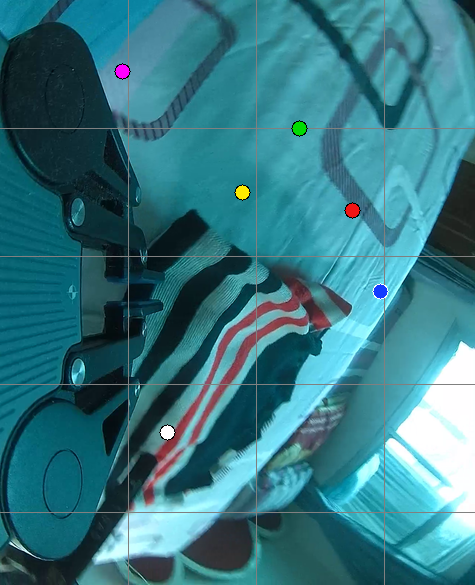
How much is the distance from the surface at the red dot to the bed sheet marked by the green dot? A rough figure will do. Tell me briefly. Just about 0.13 m.
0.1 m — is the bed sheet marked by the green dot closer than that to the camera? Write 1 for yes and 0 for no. 0
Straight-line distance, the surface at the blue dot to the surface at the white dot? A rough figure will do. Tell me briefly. Approximately 0.38 m.
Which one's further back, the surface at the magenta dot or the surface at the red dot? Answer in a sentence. The surface at the red dot is deeper.
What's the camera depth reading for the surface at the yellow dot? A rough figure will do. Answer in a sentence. It's roughly 0.19 m from the lens.
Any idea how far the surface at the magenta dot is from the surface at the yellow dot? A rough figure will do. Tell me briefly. Approximately 0.12 m.
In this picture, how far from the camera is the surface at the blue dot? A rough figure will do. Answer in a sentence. It's roughly 0.40 m from the lens.
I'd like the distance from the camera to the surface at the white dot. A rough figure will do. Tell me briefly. Roughly 0.25 m from the viewpoint.
